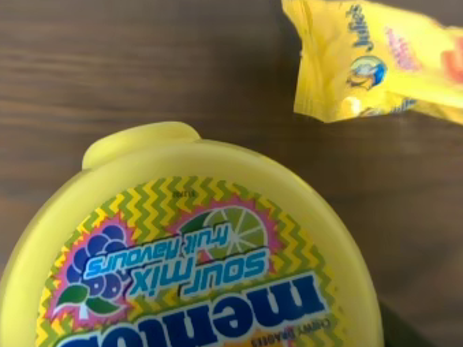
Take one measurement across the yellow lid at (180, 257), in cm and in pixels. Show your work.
Actual size ≈ 5.6 cm
Edges: (11, 257), (361, 259)
Apparent size = √((361 − 11)² + (259 − 257)²) = 350 px
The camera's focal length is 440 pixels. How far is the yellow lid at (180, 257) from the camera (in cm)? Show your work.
Distance = focal length × actual size ÷ apparent size = 440 × 5.6 ÷ 350 = 7.0 cm
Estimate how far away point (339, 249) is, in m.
0.070
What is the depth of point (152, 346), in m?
0.064
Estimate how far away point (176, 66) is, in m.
0.194
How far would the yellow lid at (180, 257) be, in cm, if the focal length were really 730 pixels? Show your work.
Distance = focal length × actual size ÷ apparent size = 730 × 5.6 ÷ 350 = 11.7 cm
